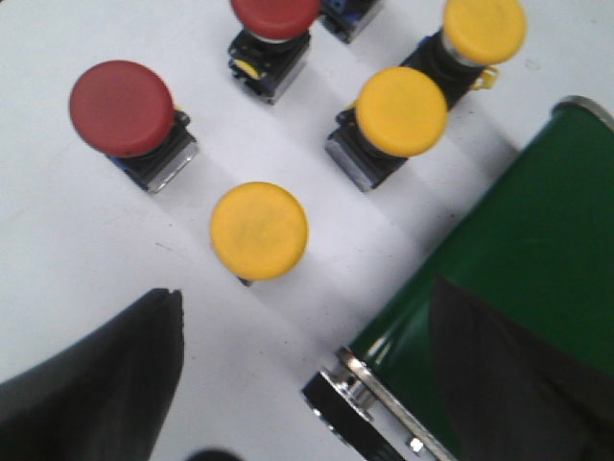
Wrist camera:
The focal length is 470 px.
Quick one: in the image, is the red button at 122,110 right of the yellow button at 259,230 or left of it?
Left
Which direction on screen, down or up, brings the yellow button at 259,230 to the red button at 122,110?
Up
